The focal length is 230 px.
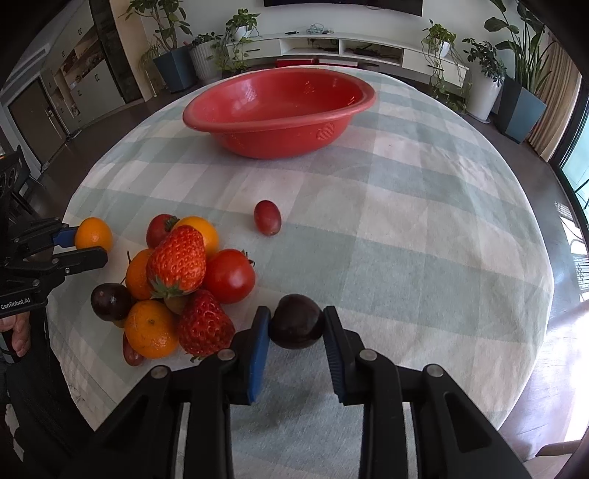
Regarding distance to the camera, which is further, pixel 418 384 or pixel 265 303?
pixel 265 303

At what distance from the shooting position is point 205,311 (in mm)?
108

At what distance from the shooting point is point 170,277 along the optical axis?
0.332 ft

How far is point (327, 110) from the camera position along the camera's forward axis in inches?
9.29

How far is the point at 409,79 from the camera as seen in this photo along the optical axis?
1.423 m

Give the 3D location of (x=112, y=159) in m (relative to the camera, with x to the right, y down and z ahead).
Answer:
(-0.316, -0.167, 0.267)

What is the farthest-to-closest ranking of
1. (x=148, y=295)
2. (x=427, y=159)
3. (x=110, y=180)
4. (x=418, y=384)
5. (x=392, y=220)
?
1. (x=110, y=180)
2. (x=427, y=159)
3. (x=392, y=220)
4. (x=148, y=295)
5. (x=418, y=384)

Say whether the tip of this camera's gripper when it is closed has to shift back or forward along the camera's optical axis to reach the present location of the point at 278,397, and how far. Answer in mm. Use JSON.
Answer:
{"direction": "back", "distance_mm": 19}

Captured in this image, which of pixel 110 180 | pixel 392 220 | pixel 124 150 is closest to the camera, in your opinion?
pixel 392 220

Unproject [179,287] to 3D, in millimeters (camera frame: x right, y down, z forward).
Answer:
(-59, 16, 104)

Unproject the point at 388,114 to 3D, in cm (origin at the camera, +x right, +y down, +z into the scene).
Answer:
(12.9, -19.5, 24.7)

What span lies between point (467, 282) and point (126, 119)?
10.211 feet

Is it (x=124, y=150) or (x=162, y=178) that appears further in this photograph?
(x=124, y=150)

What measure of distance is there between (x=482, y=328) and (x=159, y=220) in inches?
9.93

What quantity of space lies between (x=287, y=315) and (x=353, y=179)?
5.26 inches

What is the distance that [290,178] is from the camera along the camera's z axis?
0.191 meters

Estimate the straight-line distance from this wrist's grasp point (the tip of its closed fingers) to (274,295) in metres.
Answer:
0.023

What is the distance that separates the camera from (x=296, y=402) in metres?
0.107

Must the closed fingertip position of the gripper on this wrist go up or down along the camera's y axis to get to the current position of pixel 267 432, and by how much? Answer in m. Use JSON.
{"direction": "down", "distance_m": 0.062}

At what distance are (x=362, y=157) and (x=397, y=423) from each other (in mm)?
213

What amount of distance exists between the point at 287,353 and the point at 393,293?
7.7cm

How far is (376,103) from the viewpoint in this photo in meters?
0.266

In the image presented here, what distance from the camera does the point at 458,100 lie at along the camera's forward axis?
3.708ft

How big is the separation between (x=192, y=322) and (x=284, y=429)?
78mm

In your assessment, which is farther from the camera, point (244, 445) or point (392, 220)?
point (392, 220)

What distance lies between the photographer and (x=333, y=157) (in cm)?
20.0

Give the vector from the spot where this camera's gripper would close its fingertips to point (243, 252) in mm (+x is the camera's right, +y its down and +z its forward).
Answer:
(-37, -39, 28)
